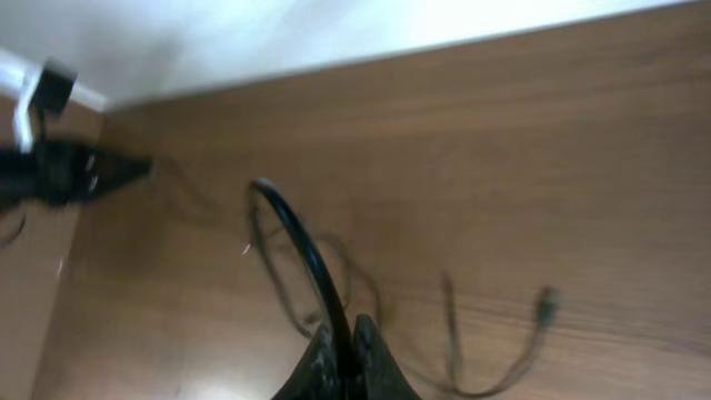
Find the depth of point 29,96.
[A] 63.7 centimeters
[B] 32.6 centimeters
[B] 32.6 centimeters

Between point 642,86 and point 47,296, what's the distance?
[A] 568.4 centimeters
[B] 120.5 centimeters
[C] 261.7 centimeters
[B] 120.5 centimeters

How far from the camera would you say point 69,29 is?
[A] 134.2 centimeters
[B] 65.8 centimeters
[B] 65.8 centimeters

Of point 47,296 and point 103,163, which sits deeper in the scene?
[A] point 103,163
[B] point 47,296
[B] point 47,296

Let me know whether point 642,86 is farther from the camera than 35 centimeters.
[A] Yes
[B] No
[A] Yes

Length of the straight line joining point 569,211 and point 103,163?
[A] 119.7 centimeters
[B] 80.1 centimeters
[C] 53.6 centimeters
[C] 53.6 centimeters

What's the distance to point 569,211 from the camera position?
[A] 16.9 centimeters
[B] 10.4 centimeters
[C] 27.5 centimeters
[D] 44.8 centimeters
[D] 44.8 centimeters

